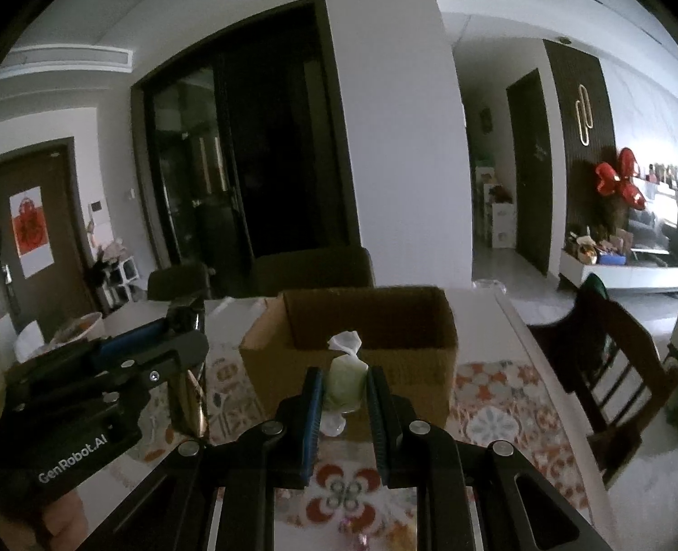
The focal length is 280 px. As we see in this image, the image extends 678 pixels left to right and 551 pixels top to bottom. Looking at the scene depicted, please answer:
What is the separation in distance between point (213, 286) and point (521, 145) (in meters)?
3.44

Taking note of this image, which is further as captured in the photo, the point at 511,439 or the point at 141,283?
the point at 141,283

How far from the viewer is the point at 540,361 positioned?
0.36 metres

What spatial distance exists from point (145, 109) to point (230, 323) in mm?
2007

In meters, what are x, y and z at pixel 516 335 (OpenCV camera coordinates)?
(0.341, 0.109, 0.449)

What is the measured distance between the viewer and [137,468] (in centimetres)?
25.8

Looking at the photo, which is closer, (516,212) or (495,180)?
(516,212)

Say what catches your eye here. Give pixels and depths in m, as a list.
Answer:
- small pale-green wrapped sweet [345,379]: 0.107 m
- patterned cloth [499,422]: 0.286 m

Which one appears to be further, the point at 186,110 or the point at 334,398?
the point at 186,110

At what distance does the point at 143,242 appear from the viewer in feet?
5.79

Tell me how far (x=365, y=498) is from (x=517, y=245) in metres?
3.55

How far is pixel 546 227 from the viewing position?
7.109 ft

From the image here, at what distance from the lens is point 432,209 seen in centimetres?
133.2

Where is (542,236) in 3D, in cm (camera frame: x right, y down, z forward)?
(206.7, -44.7, 228.7)

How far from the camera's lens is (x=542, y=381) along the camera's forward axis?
0.33m

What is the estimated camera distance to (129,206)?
5.492 ft

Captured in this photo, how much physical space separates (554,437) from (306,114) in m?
1.69

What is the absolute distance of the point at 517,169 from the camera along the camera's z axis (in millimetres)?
2666
